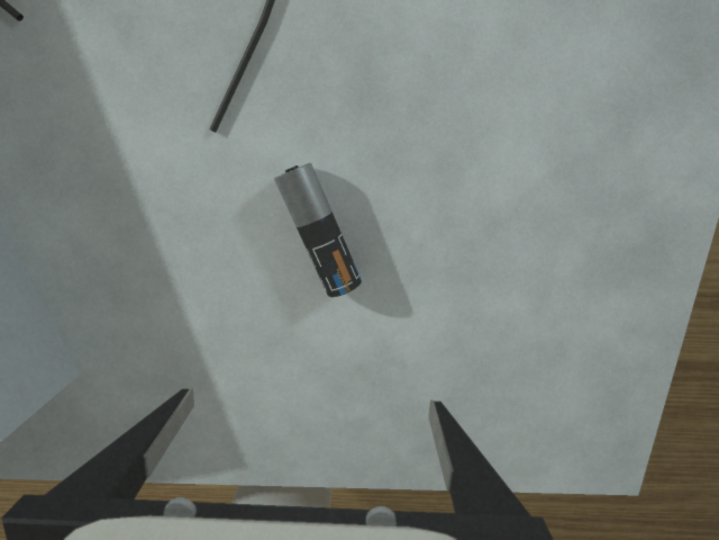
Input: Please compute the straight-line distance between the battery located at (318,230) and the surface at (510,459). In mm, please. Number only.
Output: 205
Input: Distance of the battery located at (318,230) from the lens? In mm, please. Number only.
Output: 217
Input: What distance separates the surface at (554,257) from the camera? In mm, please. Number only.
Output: 241
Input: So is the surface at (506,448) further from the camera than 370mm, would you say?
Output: No.
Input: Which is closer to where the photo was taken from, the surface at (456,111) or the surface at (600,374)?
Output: surface at (456,111)
